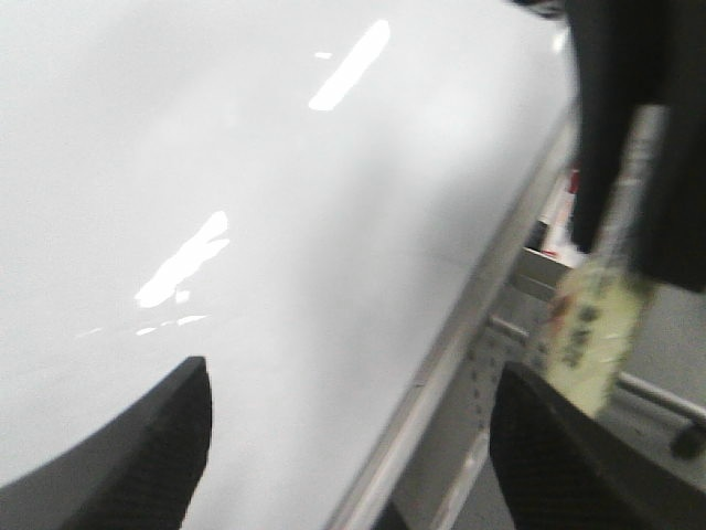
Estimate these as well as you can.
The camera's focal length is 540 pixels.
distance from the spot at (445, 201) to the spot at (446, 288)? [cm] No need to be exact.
My estimate is 4 cm.

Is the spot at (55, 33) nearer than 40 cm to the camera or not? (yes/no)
yes

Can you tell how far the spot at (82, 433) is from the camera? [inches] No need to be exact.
About 7 in.

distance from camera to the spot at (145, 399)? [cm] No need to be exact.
About 9 cm.

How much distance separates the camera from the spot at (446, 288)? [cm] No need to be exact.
Close to 26 cm.

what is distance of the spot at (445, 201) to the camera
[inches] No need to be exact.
Its depth is about 10 in.

